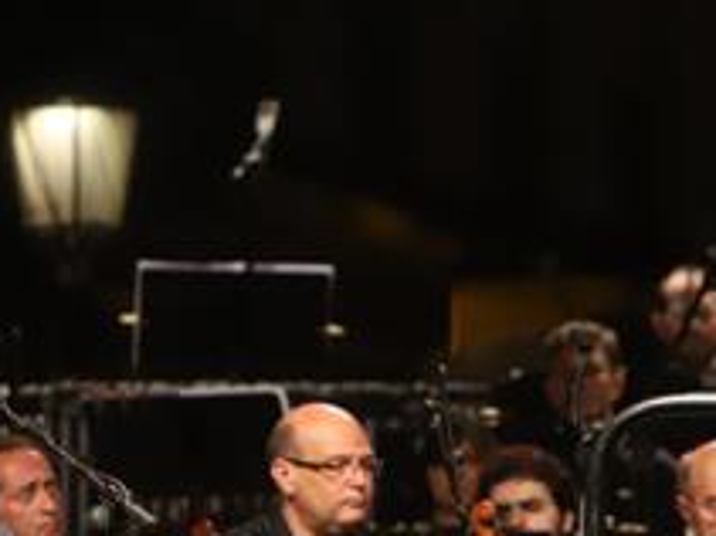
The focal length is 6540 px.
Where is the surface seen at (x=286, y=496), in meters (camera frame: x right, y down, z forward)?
(-0.18, 0.58, 16.59)

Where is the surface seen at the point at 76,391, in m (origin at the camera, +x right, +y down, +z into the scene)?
(-0.88, 0.39, 20.55)

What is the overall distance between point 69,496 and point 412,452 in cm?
137

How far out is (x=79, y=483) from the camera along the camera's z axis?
1995 cm

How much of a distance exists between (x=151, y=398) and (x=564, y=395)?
1632 mm

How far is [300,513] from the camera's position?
16.5 m

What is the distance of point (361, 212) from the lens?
94.8 ft

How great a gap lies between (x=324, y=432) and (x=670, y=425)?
19.2 ft

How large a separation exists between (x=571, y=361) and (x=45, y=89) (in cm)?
773

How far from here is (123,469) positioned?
1953 cm

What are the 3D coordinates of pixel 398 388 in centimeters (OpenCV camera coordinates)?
(14, 41, 2208)

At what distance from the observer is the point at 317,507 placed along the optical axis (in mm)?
16482

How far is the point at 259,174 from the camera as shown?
88.1 feet

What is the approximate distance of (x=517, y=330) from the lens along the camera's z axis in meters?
25.6

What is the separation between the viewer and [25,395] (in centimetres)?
2074

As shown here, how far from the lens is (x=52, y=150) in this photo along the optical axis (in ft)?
82.0

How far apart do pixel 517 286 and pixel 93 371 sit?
9.21 feet

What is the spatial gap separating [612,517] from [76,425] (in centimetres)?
205
